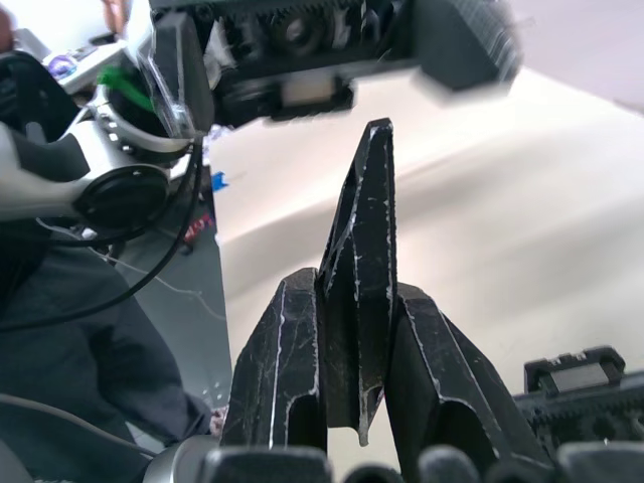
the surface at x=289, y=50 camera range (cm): 14.0
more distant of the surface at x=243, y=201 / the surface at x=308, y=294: surface at x=243, y=201
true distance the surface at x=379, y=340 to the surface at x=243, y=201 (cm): 39.6
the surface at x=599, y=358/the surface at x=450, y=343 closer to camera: surface at x=450, y=343
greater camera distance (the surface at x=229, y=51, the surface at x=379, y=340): surface at x=229, y=51
